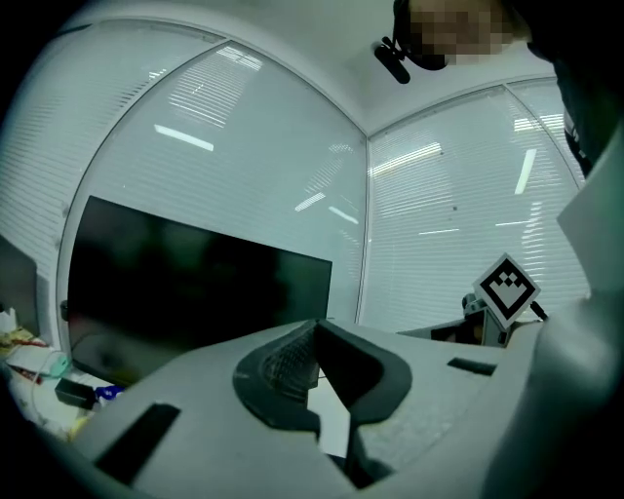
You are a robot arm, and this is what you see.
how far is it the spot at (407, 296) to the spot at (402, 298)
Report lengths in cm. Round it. 3cm
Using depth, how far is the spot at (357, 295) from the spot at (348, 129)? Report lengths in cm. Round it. 123cm
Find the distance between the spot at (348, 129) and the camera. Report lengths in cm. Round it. 95cm
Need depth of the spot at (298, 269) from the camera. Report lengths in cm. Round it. 36cm
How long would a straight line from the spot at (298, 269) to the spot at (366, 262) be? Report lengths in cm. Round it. 62cm
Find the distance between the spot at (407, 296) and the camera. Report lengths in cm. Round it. 64cm
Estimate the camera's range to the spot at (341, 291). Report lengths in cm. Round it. 73cm
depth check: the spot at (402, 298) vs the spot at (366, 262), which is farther The spot at (366, 262)
